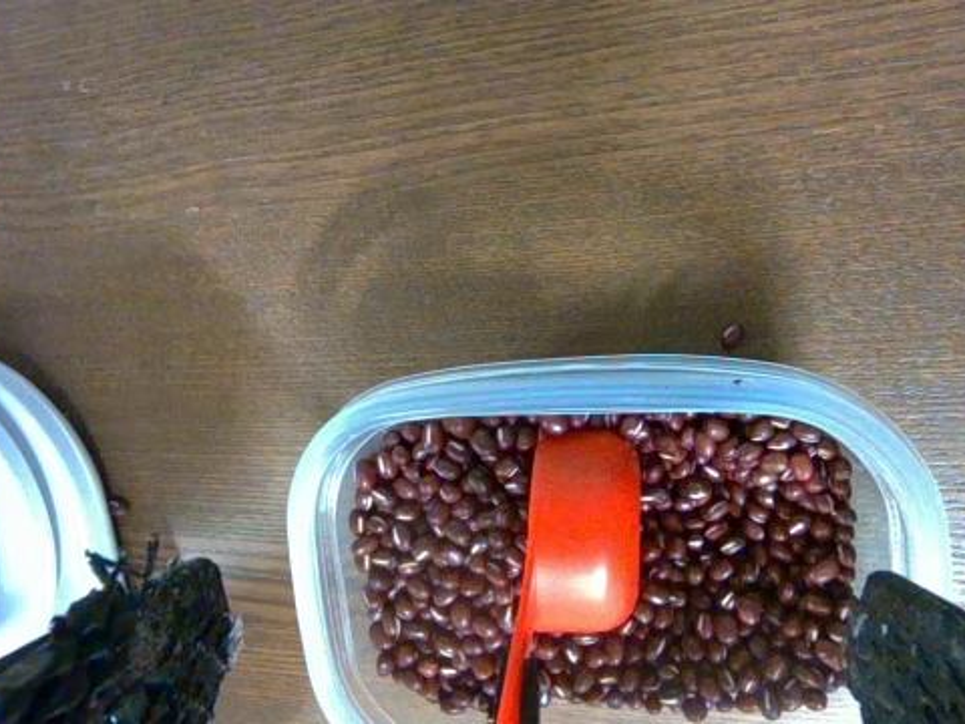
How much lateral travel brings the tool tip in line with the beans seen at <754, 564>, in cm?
right: 5.7 cm
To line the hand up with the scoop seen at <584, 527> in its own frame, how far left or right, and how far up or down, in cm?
right: 0.8 cm / down: 2.9 cm
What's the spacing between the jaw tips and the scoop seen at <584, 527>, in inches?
2.4 in
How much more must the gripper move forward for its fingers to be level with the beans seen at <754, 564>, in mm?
69 mm
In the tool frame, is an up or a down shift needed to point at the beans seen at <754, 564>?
down
